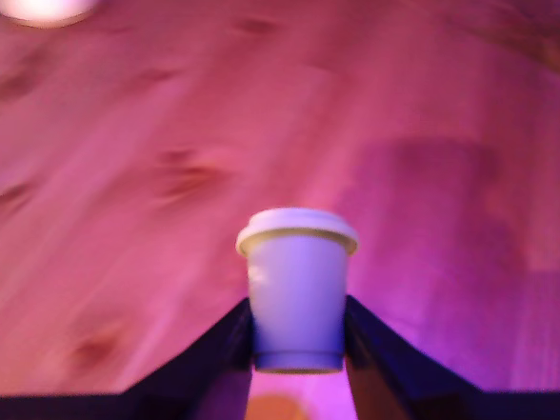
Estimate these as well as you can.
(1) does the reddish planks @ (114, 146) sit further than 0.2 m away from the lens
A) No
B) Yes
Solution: B
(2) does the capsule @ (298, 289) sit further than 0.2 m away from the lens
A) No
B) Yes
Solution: A
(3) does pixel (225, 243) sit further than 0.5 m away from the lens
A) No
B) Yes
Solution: A
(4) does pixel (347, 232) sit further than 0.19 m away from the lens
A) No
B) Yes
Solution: A
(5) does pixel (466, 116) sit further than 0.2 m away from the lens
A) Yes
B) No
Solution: A
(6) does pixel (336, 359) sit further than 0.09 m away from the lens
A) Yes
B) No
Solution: A
